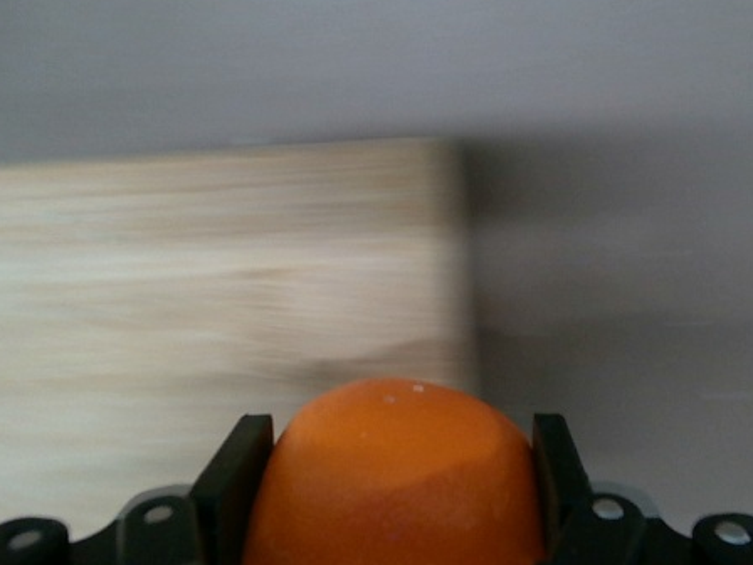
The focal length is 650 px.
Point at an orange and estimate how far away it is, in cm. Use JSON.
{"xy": [397, 491], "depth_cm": 12.8}
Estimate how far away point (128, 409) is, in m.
0.20
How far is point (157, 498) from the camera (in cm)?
11.5
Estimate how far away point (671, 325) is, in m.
0.21
